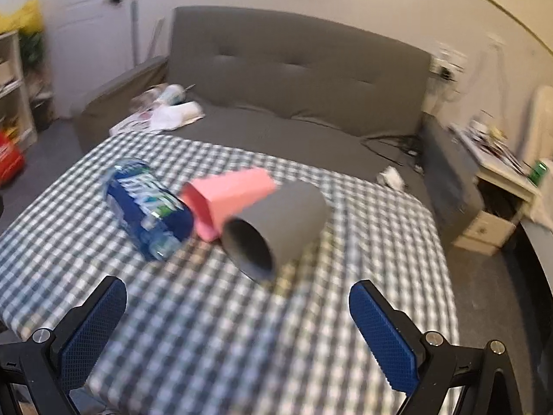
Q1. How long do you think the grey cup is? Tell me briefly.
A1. That's around 4.6 inches.

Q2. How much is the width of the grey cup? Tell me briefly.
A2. Looks like 2.5 inches.

